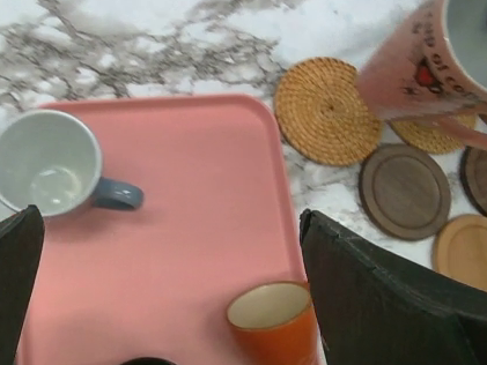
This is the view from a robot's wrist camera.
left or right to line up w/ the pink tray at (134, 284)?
Confirmed: left.
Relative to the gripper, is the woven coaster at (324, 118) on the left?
No
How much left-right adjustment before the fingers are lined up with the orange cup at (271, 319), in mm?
About 63 mm right.
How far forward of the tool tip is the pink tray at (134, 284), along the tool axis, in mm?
I'd say 71 mm.
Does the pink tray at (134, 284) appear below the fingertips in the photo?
Yes.
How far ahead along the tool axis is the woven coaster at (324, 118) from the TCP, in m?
Around 0.216 m forward.
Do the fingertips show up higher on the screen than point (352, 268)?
Yes.
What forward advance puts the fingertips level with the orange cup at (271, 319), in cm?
3.8 cm forward.
